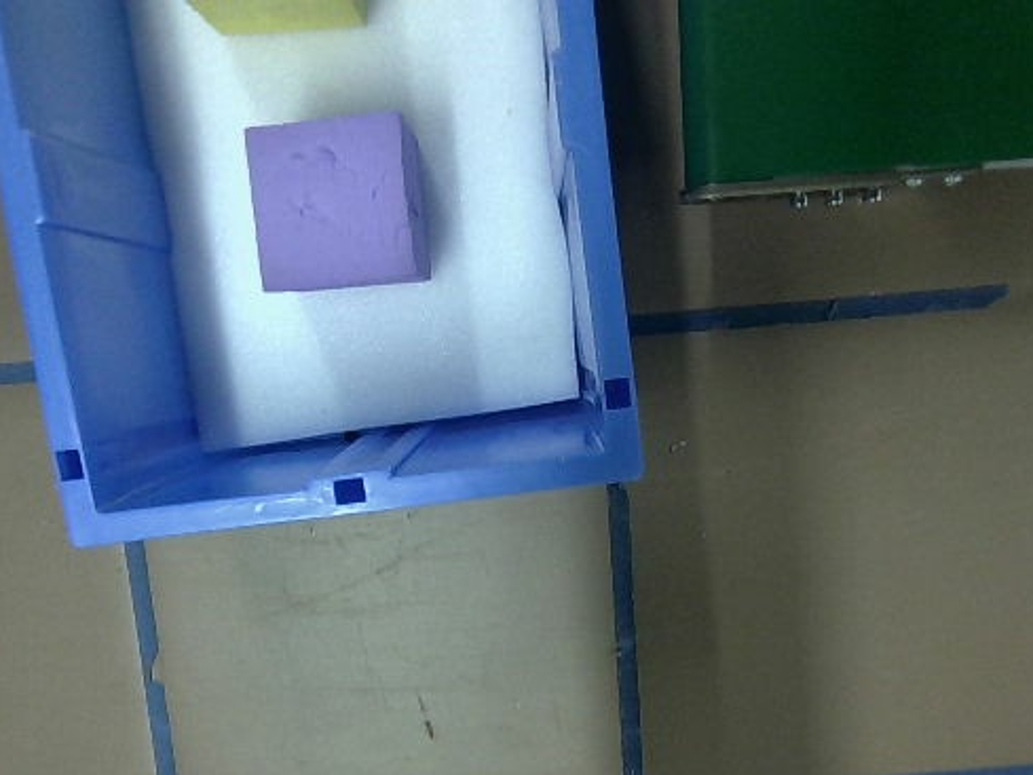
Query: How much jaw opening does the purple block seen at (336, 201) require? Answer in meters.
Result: Something like 0.062 m.
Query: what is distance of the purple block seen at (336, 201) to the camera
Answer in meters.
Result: Somewhere near 0.375 m.
